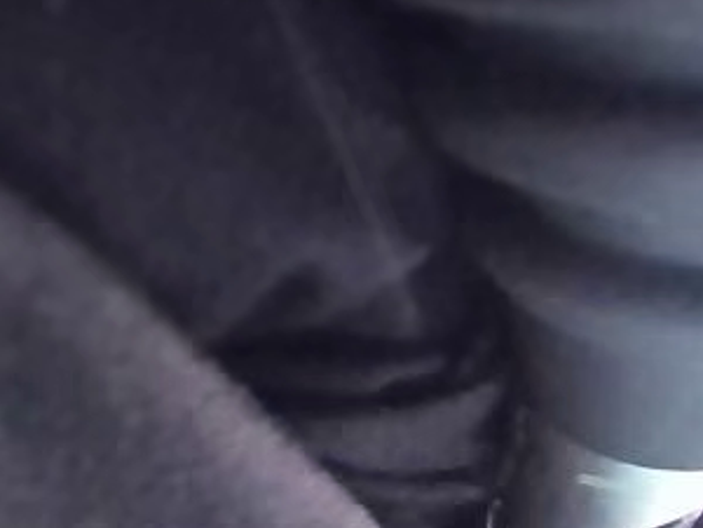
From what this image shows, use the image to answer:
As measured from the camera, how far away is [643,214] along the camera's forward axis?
0.065 metres

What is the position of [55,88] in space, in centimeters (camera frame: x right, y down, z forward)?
(-2.5, -1.4, 6.2)

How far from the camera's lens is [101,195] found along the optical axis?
0.064 meters

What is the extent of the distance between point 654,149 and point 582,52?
1.0cm

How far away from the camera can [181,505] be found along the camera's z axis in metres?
0.066

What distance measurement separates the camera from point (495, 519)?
8.7cm

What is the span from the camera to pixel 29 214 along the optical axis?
62 mm

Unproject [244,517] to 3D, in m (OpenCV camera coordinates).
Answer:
(-0.010, 0.025, 0.067)

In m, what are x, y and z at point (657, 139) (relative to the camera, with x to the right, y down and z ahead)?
(0.025, -0.010, 0.060)

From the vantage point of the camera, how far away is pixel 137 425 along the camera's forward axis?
0.064m

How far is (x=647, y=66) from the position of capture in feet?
0.199

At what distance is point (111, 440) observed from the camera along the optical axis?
0.063m

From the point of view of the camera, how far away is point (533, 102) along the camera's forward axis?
0.066m
